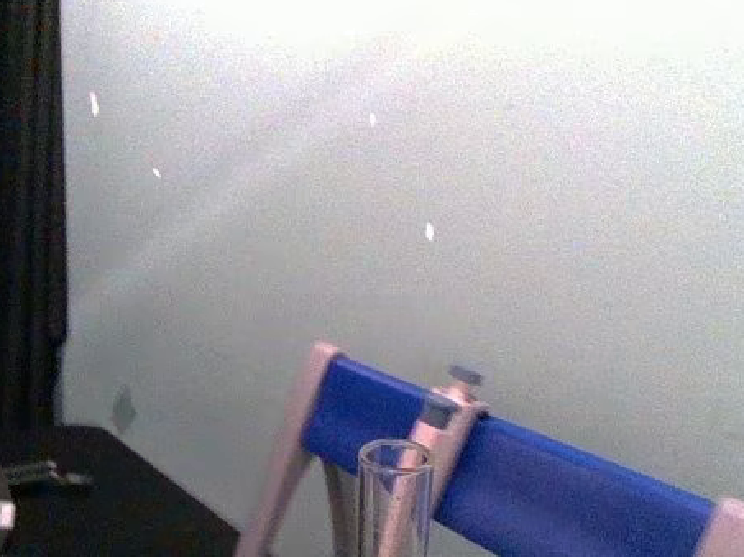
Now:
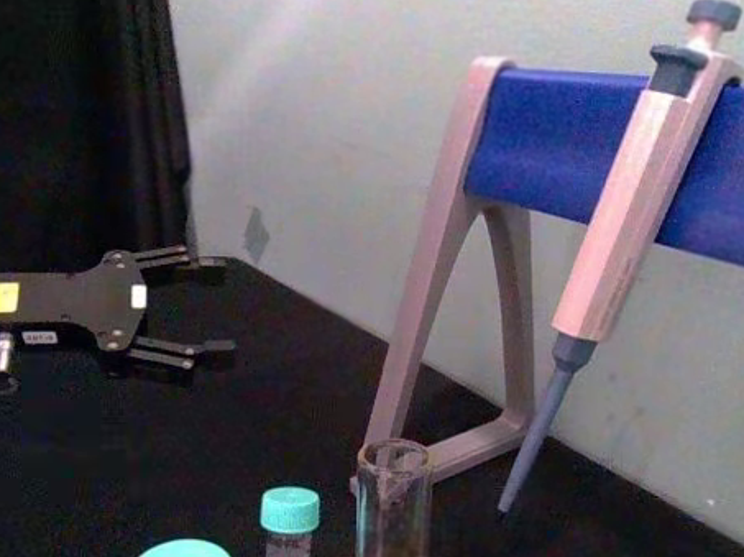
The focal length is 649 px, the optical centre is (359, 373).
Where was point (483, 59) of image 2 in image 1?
[322, 345]
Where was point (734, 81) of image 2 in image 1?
[484, 416]
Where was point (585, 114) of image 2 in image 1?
[389, 407]
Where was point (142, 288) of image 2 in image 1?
[9, 504]
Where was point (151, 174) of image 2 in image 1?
[25, 343]
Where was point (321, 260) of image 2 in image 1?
[183, 447]
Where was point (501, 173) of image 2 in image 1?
[331, 434]
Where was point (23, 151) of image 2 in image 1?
out of view
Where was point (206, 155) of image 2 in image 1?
[82, 331]
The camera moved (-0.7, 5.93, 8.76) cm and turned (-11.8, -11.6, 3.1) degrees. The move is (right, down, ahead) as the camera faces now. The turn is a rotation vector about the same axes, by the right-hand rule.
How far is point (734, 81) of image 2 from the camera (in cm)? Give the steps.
Match in image 1: (484, 416)
Lens distortion: small
Without the rotation = (484, 416) rotated by (11.8, 11.6, -3.1) degrees = (629, 269)
Parallax in y = 269 − 81 = 188 px
Pixels from centre = 269 − 373 = -104 px
Depth = (focal length × move down − pixels from centre × move ahead) / parallax = (649 × 5.93 − (-104) × 8.76) / 188 = (3848.57 − (-911.04)) / 188 = 4759.61 / 188 = 25.3 cm
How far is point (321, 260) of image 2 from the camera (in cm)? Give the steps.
Match in image 1: (183, 447)
Lens distortion: small
Without the rotation = (183, 447) rotated by (11.8, 11.6, -3.1) degrees = (320, 318)
Parallax in y = 318 − 260 = 58 px
Pixels from centre = 318 − 373 = -55 px
Depth = (focal length × move down − pixels from centre × move ahead) / parallax = (649 × 5.93 − (-55) × 8.76) / 58 = (3848.57 − (-481.8)) / 58 = 4330.37 / 58 = 74.7 cm
